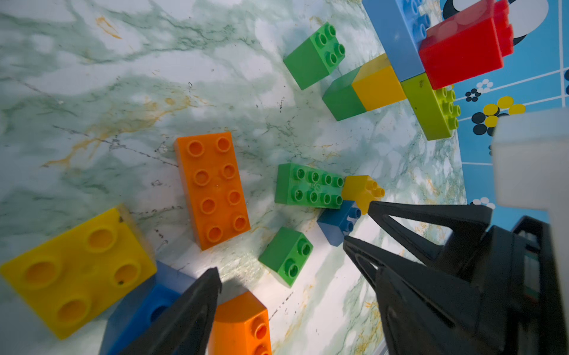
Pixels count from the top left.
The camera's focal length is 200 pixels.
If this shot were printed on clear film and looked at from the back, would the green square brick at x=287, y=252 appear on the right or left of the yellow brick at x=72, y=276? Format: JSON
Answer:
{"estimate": "left"}
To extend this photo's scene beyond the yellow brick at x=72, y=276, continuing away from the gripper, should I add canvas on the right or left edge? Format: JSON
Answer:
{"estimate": "left"}
